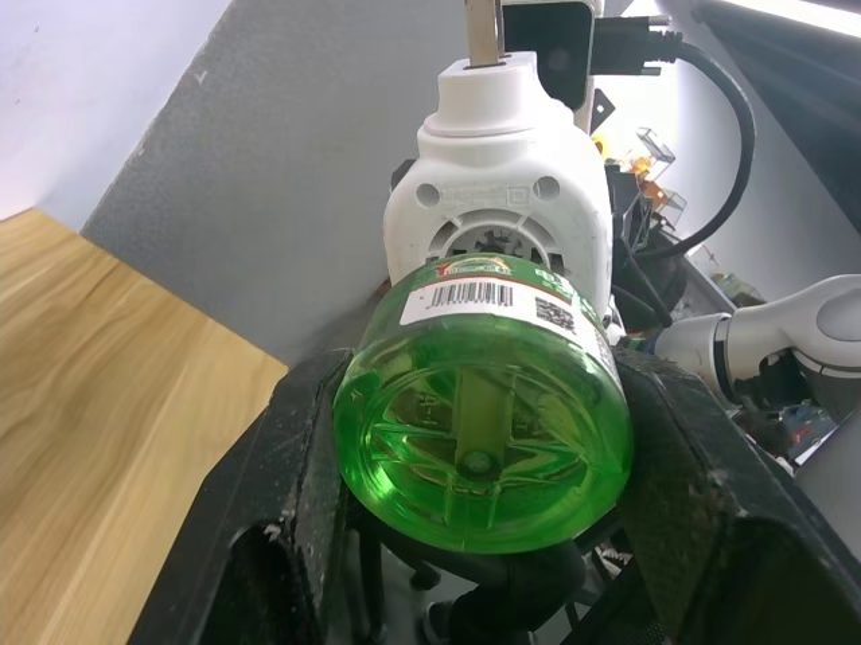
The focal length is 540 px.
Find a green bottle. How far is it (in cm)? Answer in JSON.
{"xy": [482, 422], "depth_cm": 7.8}
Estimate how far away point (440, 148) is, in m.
0.120
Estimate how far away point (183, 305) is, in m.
0.560
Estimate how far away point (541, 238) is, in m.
0.121
